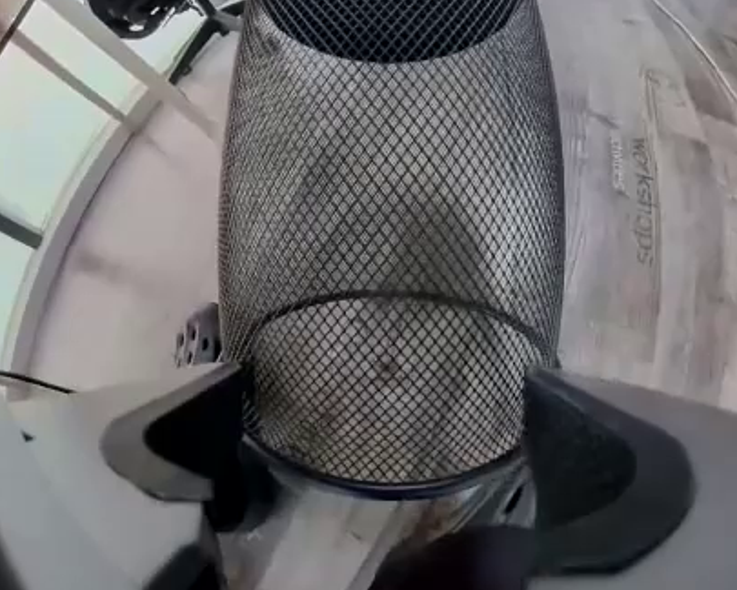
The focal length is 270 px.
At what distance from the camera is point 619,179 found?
0.826ft

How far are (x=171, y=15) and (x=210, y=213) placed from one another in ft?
2.928

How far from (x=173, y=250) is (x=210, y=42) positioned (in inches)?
51.83

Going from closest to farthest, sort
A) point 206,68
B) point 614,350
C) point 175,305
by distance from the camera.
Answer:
1. point 614,350
2. point 175,305
3. point 206,68

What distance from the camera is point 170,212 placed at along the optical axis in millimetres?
550

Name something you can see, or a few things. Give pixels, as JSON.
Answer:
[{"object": "wastebasket", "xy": [392, 142]}]

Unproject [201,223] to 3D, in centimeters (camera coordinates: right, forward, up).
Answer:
(-33.7, 49.2, 13.2)

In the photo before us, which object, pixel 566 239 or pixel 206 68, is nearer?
pixel 566 239

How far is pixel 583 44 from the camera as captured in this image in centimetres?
29.6

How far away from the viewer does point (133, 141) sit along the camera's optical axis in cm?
82.6

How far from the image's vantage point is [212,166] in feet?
1.753

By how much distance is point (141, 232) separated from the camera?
0.583m

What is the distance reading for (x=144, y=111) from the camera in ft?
2.691

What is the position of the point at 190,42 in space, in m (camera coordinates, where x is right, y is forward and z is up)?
(-0.644, 0.610, 0.834)

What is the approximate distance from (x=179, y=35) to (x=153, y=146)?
2.643ft

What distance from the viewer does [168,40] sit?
0.848 meters

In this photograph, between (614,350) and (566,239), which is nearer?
(614,350)

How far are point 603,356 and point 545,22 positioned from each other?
640 millimetres
